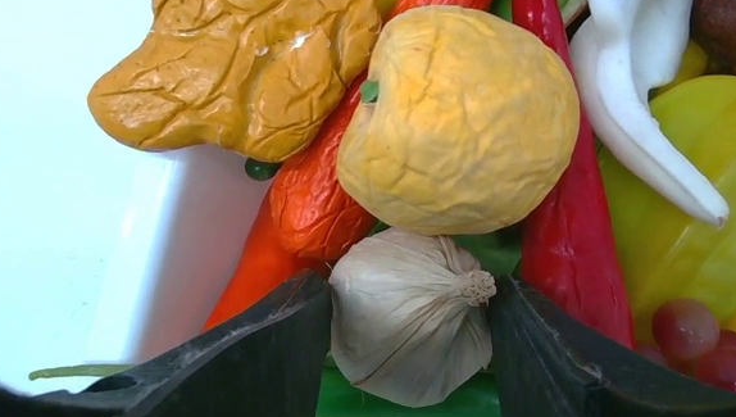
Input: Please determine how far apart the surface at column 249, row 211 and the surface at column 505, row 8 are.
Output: 11.3 cm
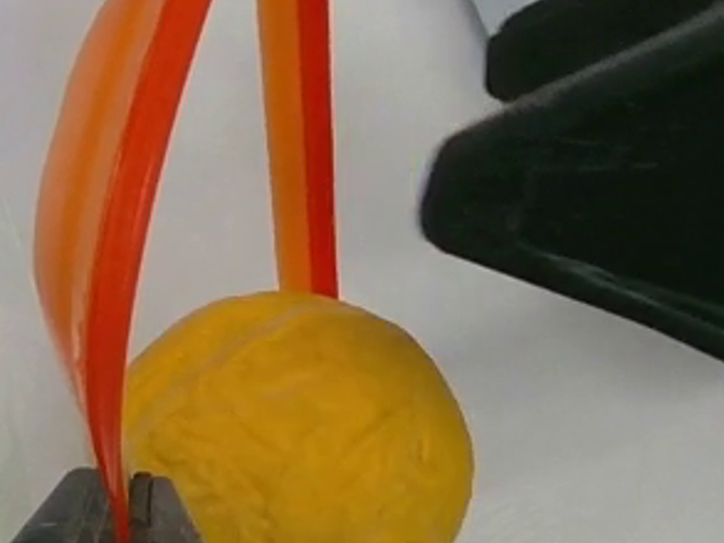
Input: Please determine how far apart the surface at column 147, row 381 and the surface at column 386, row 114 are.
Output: 31.6 cm
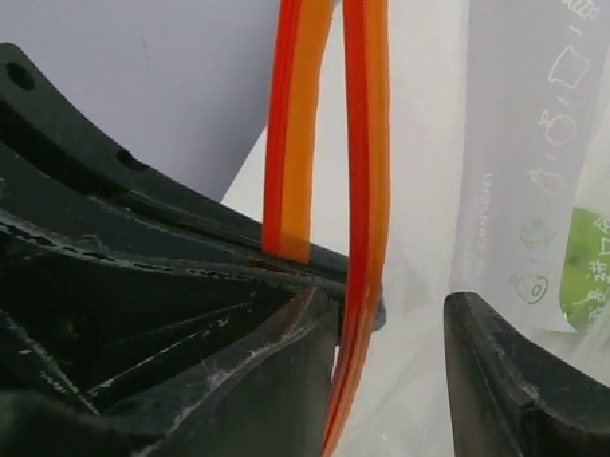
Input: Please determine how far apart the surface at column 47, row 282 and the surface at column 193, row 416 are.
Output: 9.0 cm
